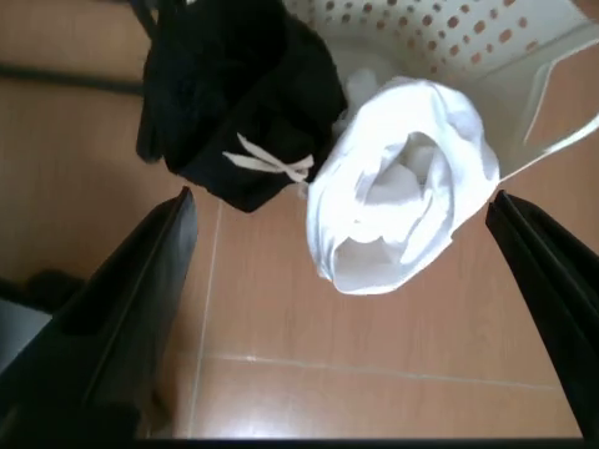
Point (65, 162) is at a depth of 29.0 inches.
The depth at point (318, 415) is 29.3 inches.
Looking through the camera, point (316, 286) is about 29.9 inches away.
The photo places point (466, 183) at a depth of 16.1 inches.
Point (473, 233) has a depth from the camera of 31.1 inches.
